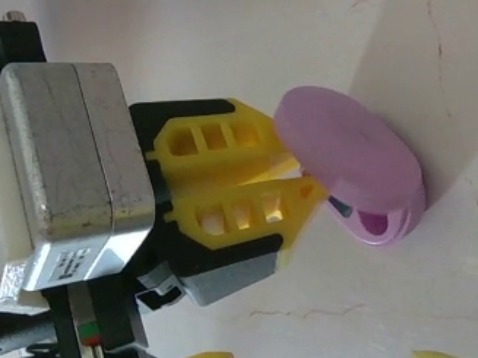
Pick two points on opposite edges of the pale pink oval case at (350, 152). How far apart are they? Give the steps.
Physical size ≈ 6.7 cm
Opposite edges: (303, 86), (407, 231)
Size in the image = sqrt((407 - 303)^2 + (231 - 86)^2) = 178 px
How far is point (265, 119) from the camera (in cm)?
21.3
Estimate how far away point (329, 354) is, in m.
0.293
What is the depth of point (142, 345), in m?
0.173
